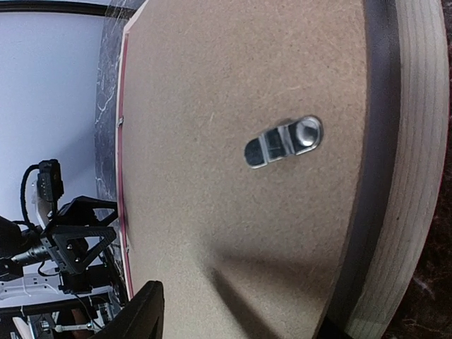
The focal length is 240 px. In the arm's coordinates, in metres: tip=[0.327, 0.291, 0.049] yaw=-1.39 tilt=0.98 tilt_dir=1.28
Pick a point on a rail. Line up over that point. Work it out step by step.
Rail: pixel (417, 177)
Going straight down, the gripper lands at: (251, 280)
Gap right in the picture ≈ 0.062 m
Gap up in the picture ≈ 0.052 m
Picture right, in the arm's axes = (cos(yaw), sin(yaw)) = (cos(-1.39), sin(-1.39)) = (0.180, -0.984)
Picture up, in the arm's axes = (-sin(yaw), cos(yaw)) = (0.984, 0.180)
Move = gap right · picture right + gap up · picture up = 0.062 · (0.180, -0.984) + 0.052 · (0.984, 0.180) = (0.062, -0.052) m
New position = tip + move = (0.327, 0.291) + (0.062, -0.052) = (0.389, 0.239) m
Length of the move = √(0.062² + (-0.052)²) = 0.081 m
Lined up already (within 0.02 m)? 0.081 ≥ 0.02, so no
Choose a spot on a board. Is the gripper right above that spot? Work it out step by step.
Board: pixel (212, 141)
Going straight down, the gripper lands at: (251, 280)
Gap right in the picture ≈ -0.033 m
Gap up in the picture ≈ 0.065 m
Picture right, in the arm's axes = (cos(yaw), sin(yaw)) = (cos(-1.39), sin(-1.39)) = (0.180, -0.984)
Picture up, in the arm's axes = (-sin(yaw), cos(yaw)) = (0.984, 0.180)
Move = gap right · picture right + gap up · picture up = -0.033 · (0.180, -0.984) + 0.065 · (0.984, 0.180) = (0.058, 0.044) m
New position = tip + move = (0.327, 0.291) + (0.058, 0.044) = (0.385, 0.335) m
Length of the move = √(0.058² + 0.044²) = 0.073 m
Lined up (within 0.02 m)? 0.073 ≥ 0.02, so no
